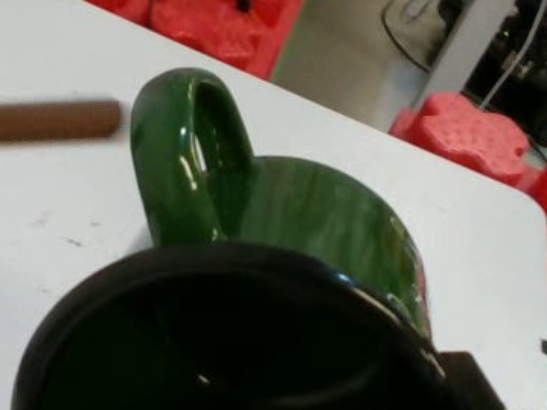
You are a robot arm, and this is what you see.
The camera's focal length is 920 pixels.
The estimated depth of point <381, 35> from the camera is 223 cm.
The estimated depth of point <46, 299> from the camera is 54 cm.
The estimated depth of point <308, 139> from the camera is 77 cm.
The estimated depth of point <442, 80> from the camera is 140 cm.
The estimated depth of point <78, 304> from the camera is 16 cm.
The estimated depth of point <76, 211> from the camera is 60 cm.
